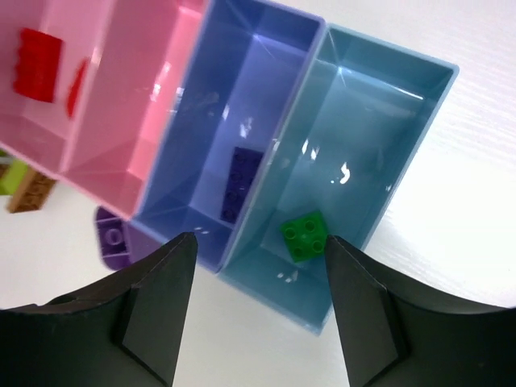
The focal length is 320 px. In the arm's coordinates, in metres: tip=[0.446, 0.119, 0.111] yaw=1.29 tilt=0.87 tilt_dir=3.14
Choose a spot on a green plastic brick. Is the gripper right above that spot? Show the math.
Green plastic brick: at (305, 233)
Spot straight below the gripper: (298, 222)
Offset right in the image ≈ 0.005 m
Offset up in the image ≈ -0.008 m
Image right, in the arm's axes = (cos(yaw), sin(yaw)) = (cos(1.29), sin(1.29)) = (0.277, 0.961)
Image up, in the arm's axes = (-sin(yaw), cos(yaw)) = (-0.961, 0.277)
Move = offset right × image right + offset up × image up = 0.005 × (0.277, 0.961) + (-0.008) × (-0.961, 0.277) = (0.009, 0.003) m
Goal = tip + move = (0.446, 0.119) + (0.009, 0.003) = (0.455, 0.122) m
Distance to move = √(0.009² + 0.003²) = 0.009 m
Lined up (within 0.02 m)? 0.009 < 0.02, so yes
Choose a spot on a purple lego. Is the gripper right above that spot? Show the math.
Purple lego: at (246, 161)
Spot straight below the gripper: (298, 222)
Offset right in the image ≈ -0.044 m
Offset up in the image ≈ 0.048 m
Image right, in the arm's axes = (cos(yaw), sin(yaw)) = (cos(1.29), sin(1.29)) = (0.277, 0.961)
Image up, in the arm's axes = (-sin(yaw), cos(yaw)) = (-0.961, 0.277)
Move = offset right × image right + offset up × image up = -0.044 × (0.277, 0.961) + 0.048 × (-0.961, 0.277) = (-0.058, -0.029) m
Goal = tip + move = (0.446, 0.119) + (-0.058, -0.029) = (0.388, 0.090) m
Distance to move = √((-0.058)² + (-0.029)²) = 0.065 m
Lined up (within 0.02 m)? 0.065 ≥ 0.02, so no
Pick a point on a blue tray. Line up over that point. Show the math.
Blue tray: at (369, 100)
Spot straight below the gripper: (298, 222)
Offset right in the image ≈ 0.052 m
Offset up in the image ≈ 0.091 m
Image right, in the arm's axes = (cos(yaw), sin(yaw)) = (cos(1.29), sin(1.29)) = (0.277, 0.961)
Image up, in the arm's axes = (-sin(yaw), cos(yaw)) = (-0.961, 0.277)
Move = offset right × image right + offset up × image up = 0.052 × (0.277, 0.961) + 0.091 × (-0.961, 0.277) = (-0.073, 0.075) m
Goal = tip + move = (0.446, 0.119) + (-0.073, 0.075) = (0.373, 0.194) m
Distance to move = √((-0.073)² + 0.075²) = 0.105 m
Lined up before the move (within 0.02 m)? 0.105 ≥ 0.02, so no
